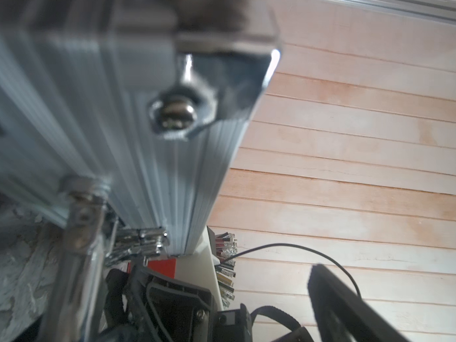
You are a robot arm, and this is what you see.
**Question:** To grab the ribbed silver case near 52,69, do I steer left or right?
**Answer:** left

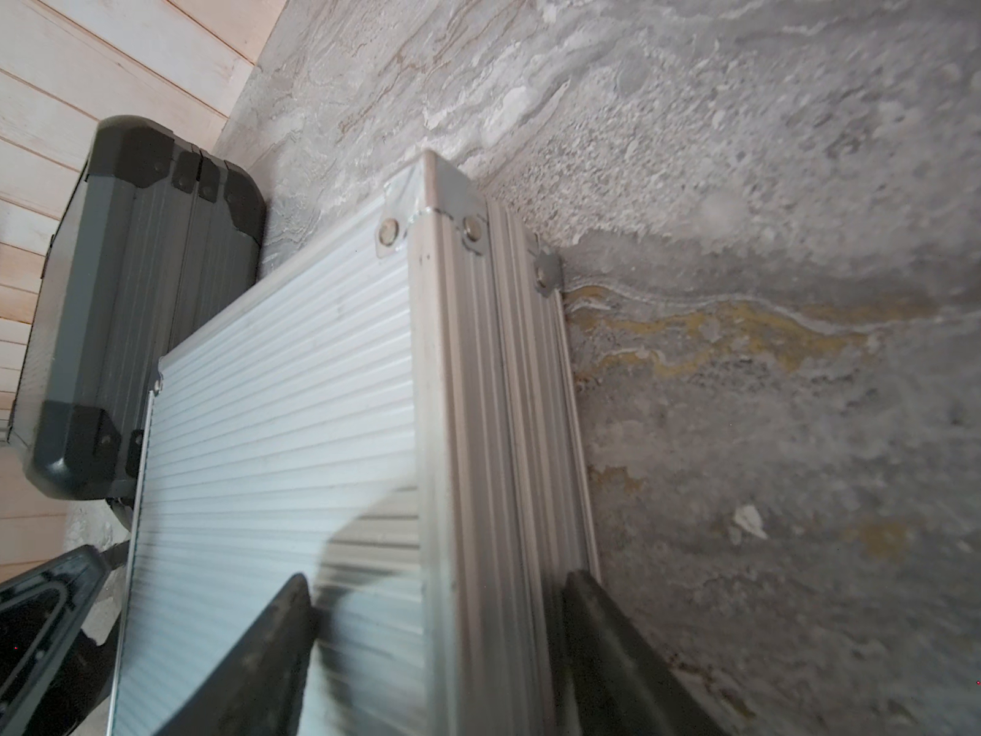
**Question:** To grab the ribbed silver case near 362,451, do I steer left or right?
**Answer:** left

